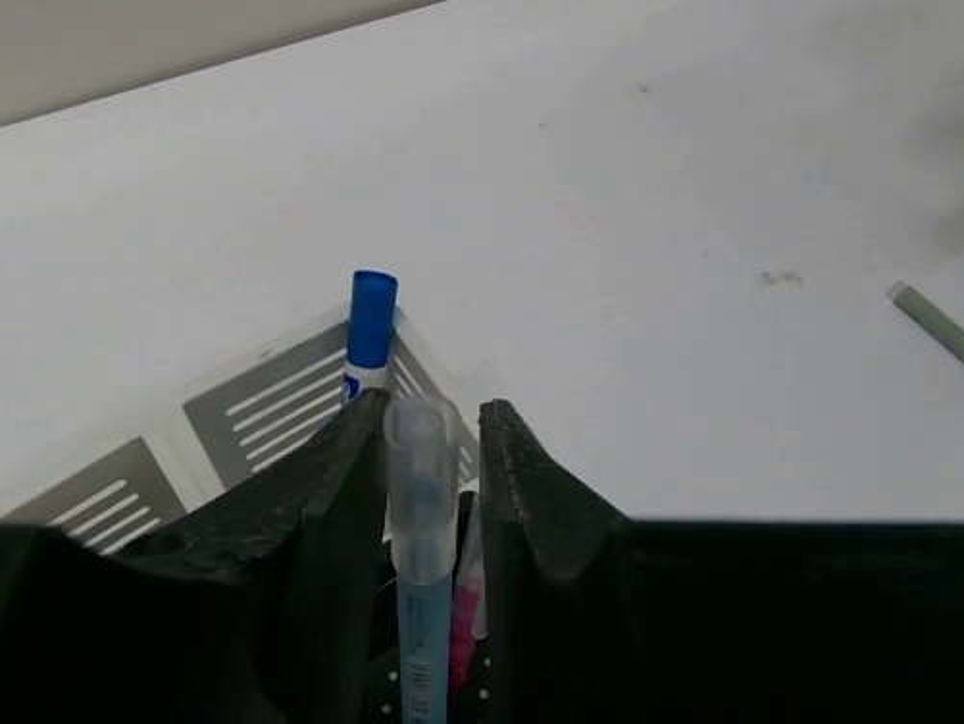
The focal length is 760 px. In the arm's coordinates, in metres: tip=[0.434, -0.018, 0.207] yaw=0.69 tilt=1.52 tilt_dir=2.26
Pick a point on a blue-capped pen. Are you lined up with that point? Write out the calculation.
Blue-capped pen: pixel (370, 314)
Where the gripper would land if lowered vertically: (431, 657)
Offset right in the picture ≈ -0.023 m
Offset up in the picture ≈ 0.080 m
Picture right, in the arm's axes = (cos(yaw), sin(yaw)) = (cos(0.69), sin(0.69)) = (0.771, 0.637)
Picture up, in the arm's axes = (-sin(yaw), cos(yaw)) = (-0.637, 0.771)
Move = offset right * picture right + offset up * picture up = -0.023 * (0.771, 0.637) + 0.080 * (-0.637, 0.771) = (-0.069, 0.047) m
Goal = tip + move = (0.434, -0.018) + (-0.069, 0.047) = (0.365, 0.029) m
Length of the move = sqrt((-0.069)^2 + 0.047^2) = 0.083 m
Lined up (within 0.02 m)? 0.083 >= 0.02, so no
